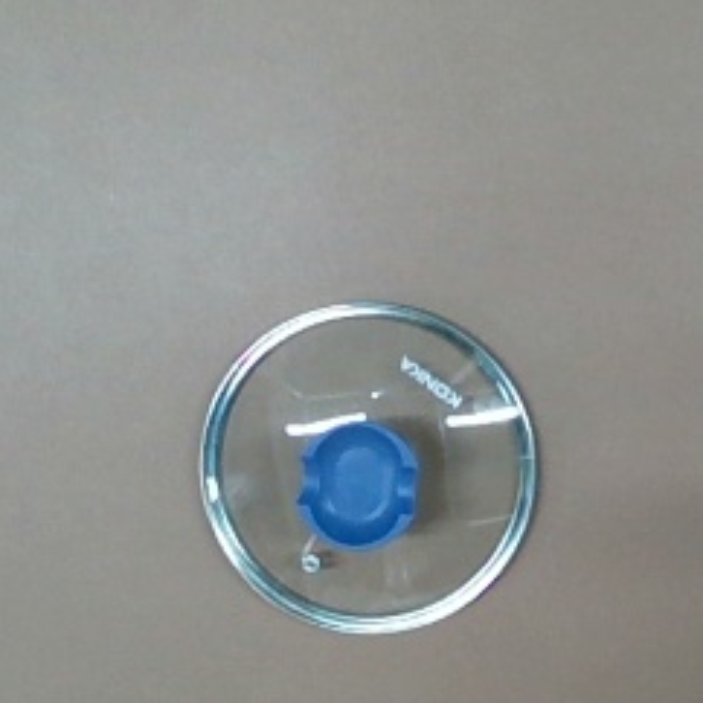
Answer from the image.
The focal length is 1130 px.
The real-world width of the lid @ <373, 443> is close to 17 centimeters.
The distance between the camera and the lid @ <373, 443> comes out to 53 centimeters.
